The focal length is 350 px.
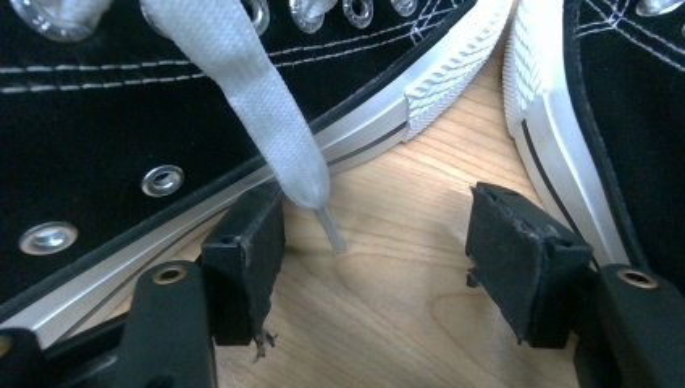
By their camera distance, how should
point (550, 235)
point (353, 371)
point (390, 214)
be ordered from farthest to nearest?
1. point (390, 214)
2. point (353, 371)
3. point (550, 235)

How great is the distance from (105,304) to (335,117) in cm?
7.1

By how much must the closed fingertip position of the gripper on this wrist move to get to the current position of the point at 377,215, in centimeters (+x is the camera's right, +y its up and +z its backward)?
(0.3, 0.1, -0.3)

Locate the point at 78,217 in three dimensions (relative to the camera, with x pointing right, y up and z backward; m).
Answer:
(-0.049, -0.004, -0.065)

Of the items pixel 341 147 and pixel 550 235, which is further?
pixel 341 147

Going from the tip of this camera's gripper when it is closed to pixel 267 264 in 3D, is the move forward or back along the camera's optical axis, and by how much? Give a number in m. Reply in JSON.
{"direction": "back", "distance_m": 0.034}

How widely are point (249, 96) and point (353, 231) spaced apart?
0.058m

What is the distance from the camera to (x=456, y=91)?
12.4cm

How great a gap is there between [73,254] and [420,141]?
108mm

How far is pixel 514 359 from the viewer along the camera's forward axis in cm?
9.4

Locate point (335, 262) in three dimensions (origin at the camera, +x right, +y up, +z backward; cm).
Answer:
(-0.2, -2.1, -10.7)

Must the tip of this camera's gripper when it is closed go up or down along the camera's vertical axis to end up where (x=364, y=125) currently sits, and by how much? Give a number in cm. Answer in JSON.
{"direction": "up", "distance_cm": 2.9}

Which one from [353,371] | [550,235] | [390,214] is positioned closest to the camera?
[550,235]

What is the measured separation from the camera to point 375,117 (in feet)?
0.351

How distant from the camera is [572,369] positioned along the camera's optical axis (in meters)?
0.086

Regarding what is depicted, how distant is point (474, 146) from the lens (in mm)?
129

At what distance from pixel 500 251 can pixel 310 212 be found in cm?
6.0

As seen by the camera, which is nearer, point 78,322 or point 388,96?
point 78,322

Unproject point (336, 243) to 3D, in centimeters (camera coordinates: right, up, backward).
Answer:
(-0.1, -1.4, -10.5)

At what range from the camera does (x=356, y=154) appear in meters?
0.116

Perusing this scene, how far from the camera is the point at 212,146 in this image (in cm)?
7.5

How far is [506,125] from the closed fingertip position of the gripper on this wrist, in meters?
0.068

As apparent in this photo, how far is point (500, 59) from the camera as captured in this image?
0.501 ft

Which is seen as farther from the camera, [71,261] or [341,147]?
[341,147]

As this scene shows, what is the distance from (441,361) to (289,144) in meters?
0.070

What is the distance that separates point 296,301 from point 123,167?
2.30 inches

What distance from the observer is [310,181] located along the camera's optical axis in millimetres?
83
